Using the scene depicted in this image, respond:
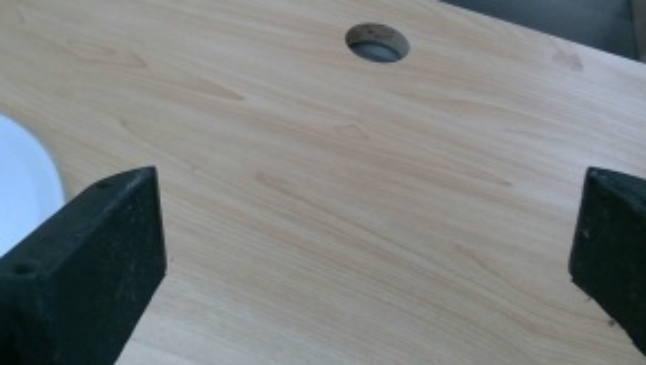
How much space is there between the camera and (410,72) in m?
0.35

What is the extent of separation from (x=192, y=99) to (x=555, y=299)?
0.24m

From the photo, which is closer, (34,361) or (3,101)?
(34,361)

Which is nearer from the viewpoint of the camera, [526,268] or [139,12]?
[526,268]

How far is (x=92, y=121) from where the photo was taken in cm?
28.7

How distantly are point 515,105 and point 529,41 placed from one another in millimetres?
88

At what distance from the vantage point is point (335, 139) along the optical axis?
0.985 feet

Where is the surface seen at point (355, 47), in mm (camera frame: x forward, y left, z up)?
(360, -24, 102)

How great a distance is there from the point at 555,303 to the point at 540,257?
2.6cm

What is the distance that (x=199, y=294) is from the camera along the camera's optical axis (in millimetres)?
230

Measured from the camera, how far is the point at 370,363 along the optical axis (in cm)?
22.0

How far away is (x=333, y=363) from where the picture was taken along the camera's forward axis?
0.22m

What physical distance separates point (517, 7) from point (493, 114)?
149.8 centimetres

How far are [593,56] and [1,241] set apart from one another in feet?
1.40

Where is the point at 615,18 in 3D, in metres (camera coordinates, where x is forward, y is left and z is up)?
(1.646, -1.024, 0.572)

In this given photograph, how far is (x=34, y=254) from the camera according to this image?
2.55 inches

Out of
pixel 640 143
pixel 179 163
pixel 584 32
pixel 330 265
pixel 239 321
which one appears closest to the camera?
pixel 239 321

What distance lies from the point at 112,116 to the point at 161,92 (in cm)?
3.4

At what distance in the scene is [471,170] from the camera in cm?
29.8

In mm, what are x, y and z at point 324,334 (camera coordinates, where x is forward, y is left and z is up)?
(225, -1, -70)

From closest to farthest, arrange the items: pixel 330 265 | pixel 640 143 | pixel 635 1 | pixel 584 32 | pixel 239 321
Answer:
pixel 239 321
pixel 330 265
pixel 640 143
pixel 584 32
pixel 635 1

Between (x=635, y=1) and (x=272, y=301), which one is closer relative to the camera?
(x=272, y=301)

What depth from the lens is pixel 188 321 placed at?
22.2 centimetres
